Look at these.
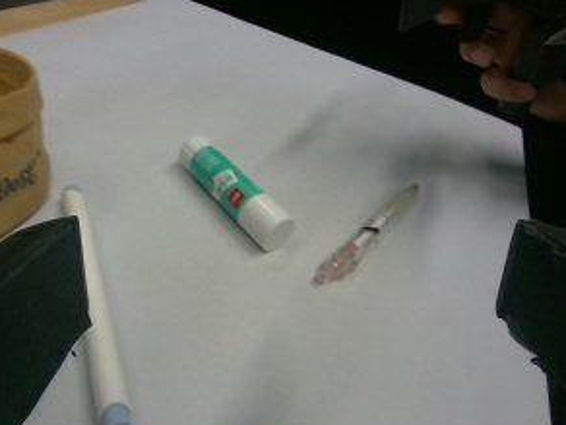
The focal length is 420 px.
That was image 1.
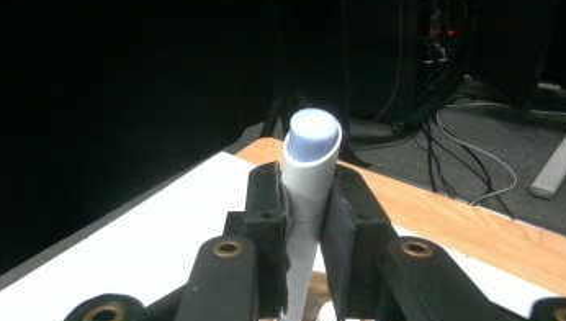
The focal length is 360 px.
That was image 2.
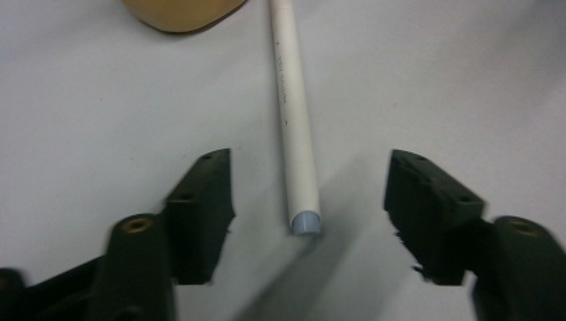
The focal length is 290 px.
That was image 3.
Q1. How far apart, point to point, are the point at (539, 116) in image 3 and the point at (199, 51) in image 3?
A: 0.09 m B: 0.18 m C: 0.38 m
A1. B

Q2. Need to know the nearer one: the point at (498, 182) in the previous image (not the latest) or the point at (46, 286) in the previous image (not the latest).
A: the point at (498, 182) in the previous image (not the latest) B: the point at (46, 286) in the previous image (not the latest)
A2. B

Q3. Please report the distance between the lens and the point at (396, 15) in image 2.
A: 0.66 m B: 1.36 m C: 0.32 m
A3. B

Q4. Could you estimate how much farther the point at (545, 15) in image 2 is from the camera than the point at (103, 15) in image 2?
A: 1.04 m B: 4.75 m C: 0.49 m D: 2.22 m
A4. C

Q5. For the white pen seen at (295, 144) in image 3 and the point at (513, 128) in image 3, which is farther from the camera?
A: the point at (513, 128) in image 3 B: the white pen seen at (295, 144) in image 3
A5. A

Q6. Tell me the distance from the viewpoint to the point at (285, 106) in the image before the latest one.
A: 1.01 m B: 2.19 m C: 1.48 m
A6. C

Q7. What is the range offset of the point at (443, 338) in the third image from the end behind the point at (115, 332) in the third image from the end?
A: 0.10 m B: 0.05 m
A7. B

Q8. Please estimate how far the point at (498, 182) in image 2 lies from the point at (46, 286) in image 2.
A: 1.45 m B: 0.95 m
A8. A

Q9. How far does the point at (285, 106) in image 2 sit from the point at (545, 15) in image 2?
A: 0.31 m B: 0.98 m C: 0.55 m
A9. B

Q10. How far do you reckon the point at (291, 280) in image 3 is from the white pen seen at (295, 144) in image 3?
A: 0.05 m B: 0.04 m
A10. A

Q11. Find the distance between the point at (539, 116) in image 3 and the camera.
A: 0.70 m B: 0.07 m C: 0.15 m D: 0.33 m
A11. C

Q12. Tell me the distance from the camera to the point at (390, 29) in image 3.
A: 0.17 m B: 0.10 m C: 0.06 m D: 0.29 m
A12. A

